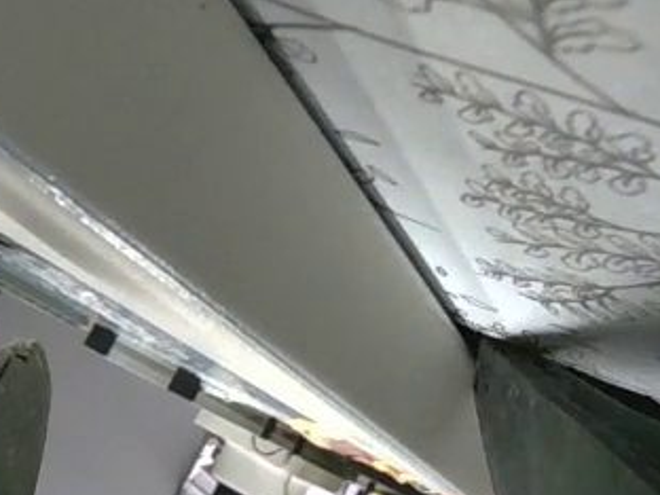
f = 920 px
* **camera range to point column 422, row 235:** 11 cm
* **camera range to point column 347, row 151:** 9 cm
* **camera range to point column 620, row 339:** 11 cm
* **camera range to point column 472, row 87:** 7 cm
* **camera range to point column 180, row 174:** 8 cm
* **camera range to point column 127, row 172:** 7 cm
